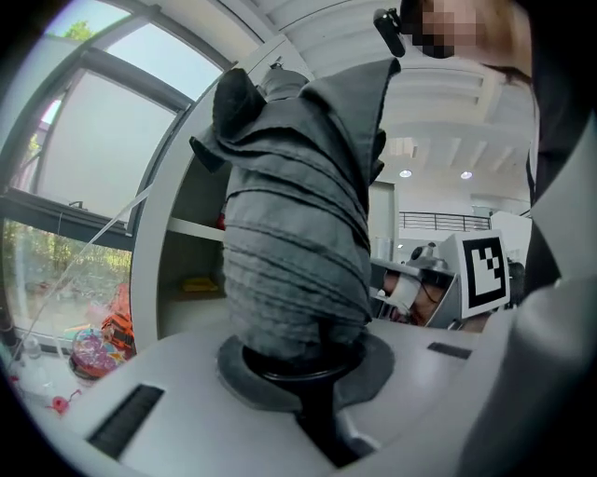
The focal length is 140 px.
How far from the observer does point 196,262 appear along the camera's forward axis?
0.471m

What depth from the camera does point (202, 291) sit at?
439 mm

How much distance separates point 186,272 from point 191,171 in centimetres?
38.3

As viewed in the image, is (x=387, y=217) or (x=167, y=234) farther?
(x=167, y=234)

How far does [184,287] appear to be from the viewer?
39.4cm

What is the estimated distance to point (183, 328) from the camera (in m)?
0.217

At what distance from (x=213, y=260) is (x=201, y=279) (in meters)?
0.092

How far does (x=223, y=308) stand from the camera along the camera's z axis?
36.1 centimetres

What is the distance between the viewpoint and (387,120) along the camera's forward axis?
1162 millimetres

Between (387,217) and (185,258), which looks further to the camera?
(185,258)

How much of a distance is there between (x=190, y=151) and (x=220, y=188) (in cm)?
45.3

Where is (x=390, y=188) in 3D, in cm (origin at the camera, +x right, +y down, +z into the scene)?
(23.6, -12.9, 31.6)

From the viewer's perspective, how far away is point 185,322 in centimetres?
23.7

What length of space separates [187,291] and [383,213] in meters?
0.645

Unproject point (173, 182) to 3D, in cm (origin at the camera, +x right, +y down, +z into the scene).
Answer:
(-14.9, -6.7, 12.8)

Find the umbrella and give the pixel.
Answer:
(298, 242)

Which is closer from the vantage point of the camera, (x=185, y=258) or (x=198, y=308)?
(x=198, y=308)

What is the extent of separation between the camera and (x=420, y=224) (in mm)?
4739
